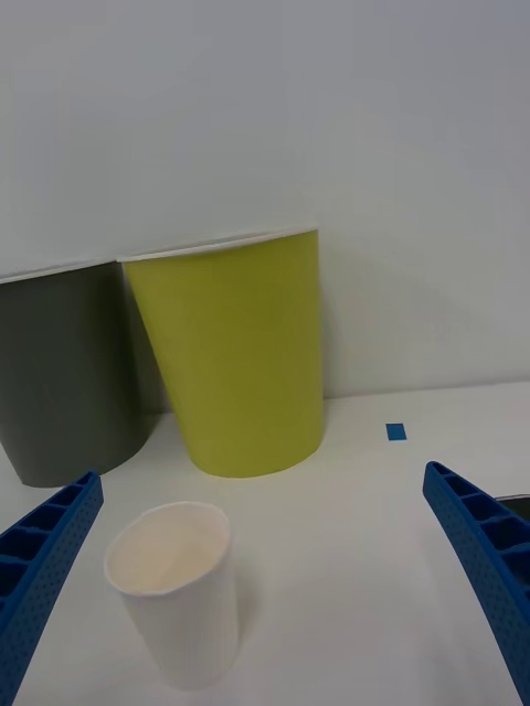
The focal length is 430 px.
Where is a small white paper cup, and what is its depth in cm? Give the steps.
Position in the image: (195, 635)
Edges: (124, 602), (234, 591)
Size in the image = sqrt((234 - 124)**2 + (602 - 591)**2) = 111 px
True size ~ 6.1 cm
Distance = focal length * true size / size in the image = 430 * 6.1 / 111 = 23.6 cm
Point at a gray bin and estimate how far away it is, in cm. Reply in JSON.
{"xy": [69, 386], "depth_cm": 44.0}
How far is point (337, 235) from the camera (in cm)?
50.7
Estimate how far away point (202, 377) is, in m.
0.401
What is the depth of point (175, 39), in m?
0.459
